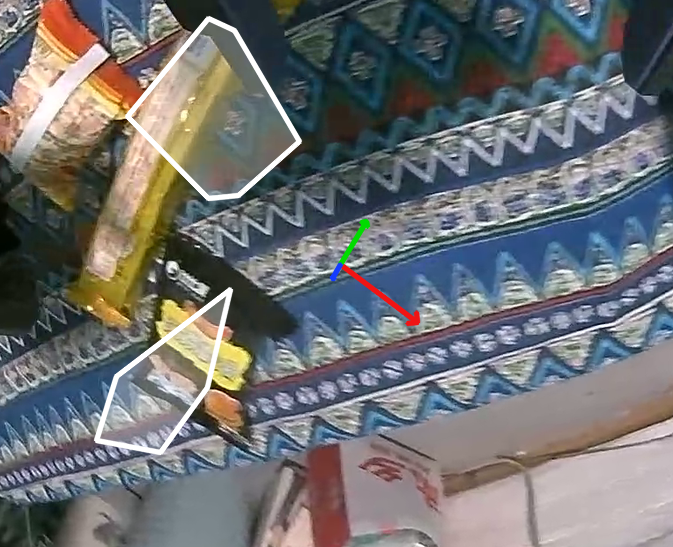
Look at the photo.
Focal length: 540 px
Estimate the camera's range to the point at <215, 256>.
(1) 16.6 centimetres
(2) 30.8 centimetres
(2) 30.8 centimetres
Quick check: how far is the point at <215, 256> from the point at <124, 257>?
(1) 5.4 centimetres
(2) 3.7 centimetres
(1) 5.4 centimetres
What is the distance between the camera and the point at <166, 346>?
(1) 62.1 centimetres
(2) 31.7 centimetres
(2) 31.7 centimetres
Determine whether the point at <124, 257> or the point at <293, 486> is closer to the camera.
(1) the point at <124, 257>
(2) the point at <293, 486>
(1) the point at <124, 257>
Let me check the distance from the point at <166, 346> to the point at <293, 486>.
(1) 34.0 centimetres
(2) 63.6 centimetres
(2) 63.6 centimetres
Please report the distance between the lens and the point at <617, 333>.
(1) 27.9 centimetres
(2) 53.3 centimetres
(1) 27.9 centimetres
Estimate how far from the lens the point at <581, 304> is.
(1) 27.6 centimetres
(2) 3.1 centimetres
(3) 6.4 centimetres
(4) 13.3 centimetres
(1) 27.6 centimetres
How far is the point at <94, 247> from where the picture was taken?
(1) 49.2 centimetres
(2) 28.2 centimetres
(2) 28.2 centimetres
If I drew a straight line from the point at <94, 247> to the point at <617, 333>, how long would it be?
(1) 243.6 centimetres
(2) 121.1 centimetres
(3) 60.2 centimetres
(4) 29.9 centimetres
(4) 29.9 centimetres
